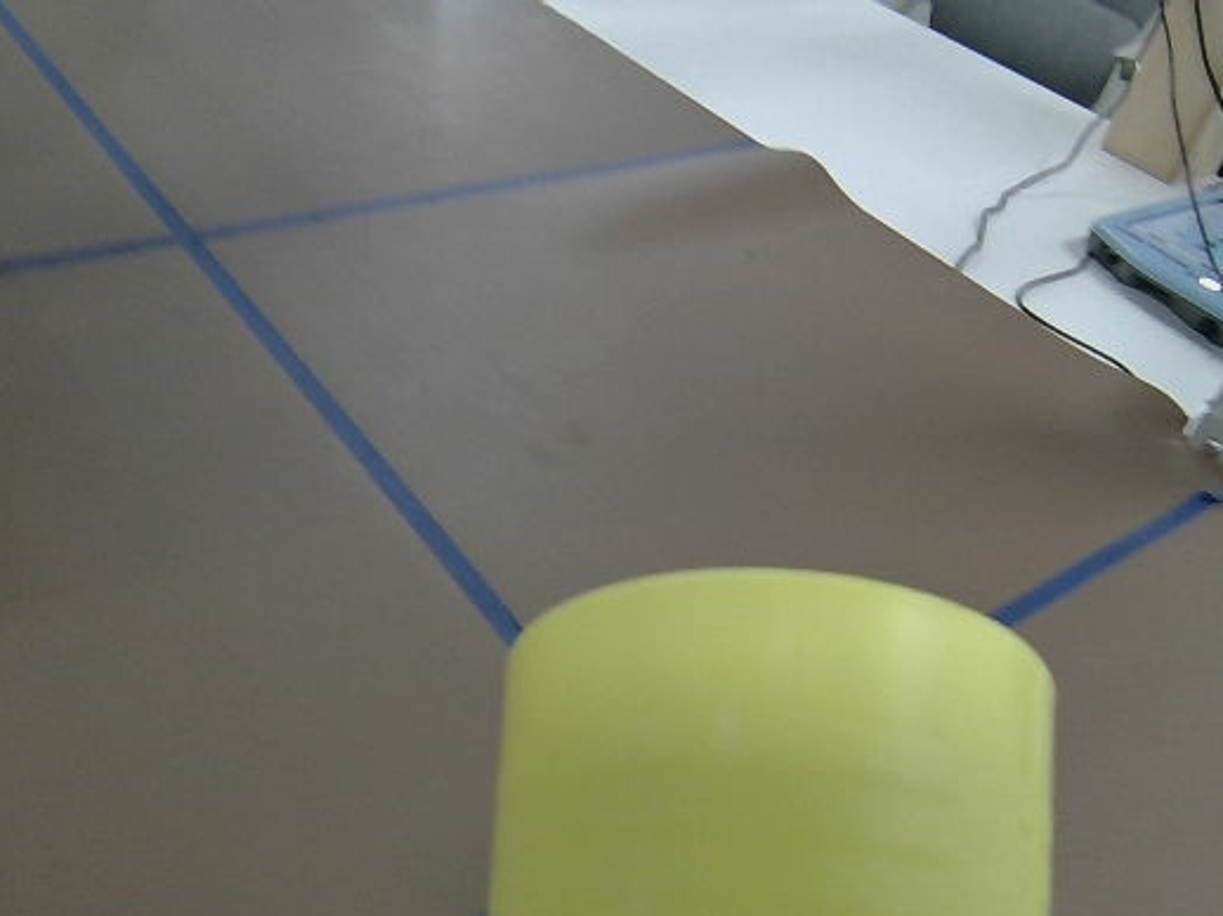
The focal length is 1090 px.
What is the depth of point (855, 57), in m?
1.239
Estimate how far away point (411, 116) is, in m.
0.688
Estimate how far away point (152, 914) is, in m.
0.298
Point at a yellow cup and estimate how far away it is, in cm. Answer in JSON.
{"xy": [770, 891], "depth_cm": 11.5}
